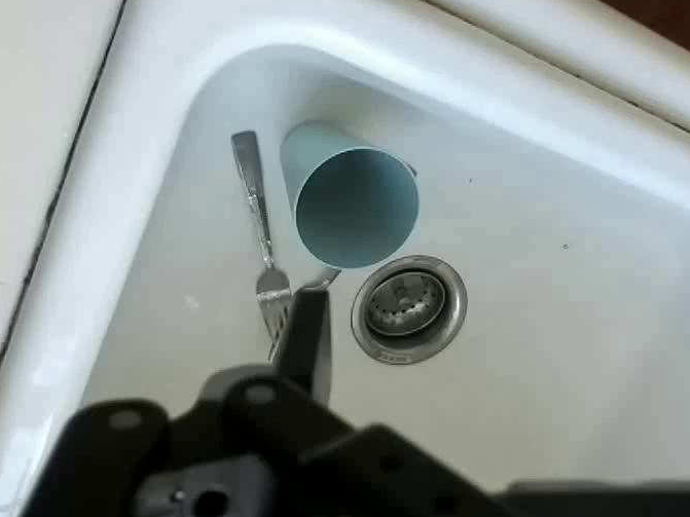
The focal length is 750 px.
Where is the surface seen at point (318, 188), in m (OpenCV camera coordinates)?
(-0.021, -0.057, 0.614)

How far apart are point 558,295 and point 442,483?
694mm

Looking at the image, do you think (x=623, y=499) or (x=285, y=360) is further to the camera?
(x=285, y=360)

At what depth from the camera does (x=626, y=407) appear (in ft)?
2.701

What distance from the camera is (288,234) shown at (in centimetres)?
64.8

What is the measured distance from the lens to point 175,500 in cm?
11.4

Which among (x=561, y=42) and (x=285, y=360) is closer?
(x=285, y=360)

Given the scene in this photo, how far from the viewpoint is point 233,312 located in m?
0.659

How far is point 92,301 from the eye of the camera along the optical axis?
0.417 m

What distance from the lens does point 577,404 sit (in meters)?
0.812

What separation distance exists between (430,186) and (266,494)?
1.868 ft

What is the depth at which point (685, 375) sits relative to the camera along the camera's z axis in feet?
2.607

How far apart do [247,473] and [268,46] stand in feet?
1.058

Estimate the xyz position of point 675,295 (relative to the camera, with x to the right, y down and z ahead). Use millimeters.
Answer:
(348, 39, 778)

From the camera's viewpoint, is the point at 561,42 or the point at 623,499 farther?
the point at 561,42

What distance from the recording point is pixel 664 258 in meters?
0.759

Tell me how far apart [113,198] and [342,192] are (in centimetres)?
23.5
